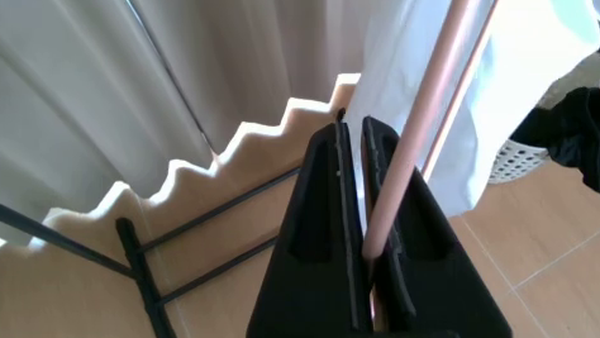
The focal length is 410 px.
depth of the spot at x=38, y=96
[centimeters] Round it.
82
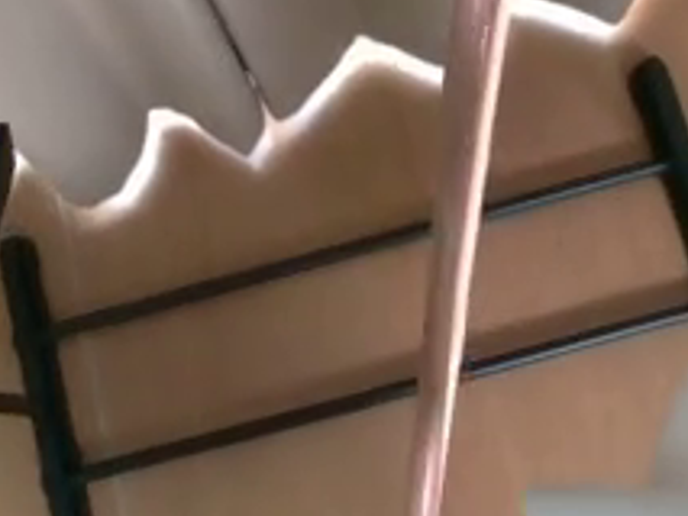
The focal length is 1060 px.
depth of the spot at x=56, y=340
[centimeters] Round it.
115
